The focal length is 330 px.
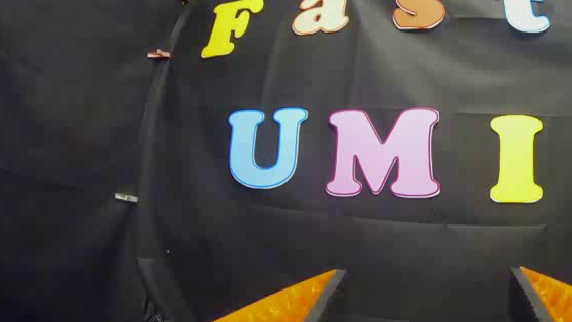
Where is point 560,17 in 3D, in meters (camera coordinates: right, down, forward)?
(0.866, -0.569, 0.703)

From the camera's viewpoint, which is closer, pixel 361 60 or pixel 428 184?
pixel 428 184

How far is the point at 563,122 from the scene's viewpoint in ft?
2.274

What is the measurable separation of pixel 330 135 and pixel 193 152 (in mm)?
614

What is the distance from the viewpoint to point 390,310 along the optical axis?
0.932 metres

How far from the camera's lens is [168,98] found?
1449 millimetres

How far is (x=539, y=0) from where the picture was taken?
2.435 feet

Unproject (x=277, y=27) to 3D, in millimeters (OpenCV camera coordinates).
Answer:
(-74, -590, 1224)

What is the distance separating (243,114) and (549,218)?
112.1 cm

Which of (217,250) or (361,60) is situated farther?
(217,250)

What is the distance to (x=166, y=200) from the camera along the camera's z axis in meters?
1.400

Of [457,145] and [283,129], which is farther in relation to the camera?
[283,129]

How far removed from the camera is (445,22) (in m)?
0.917

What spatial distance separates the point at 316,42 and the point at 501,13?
67.8cm

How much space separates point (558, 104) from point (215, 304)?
1568 mm

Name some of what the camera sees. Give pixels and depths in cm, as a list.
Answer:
- black cloth wall (426, 240): 88.6 cm

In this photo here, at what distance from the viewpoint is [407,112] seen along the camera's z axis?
0.944 meters

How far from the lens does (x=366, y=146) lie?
1.000 metres
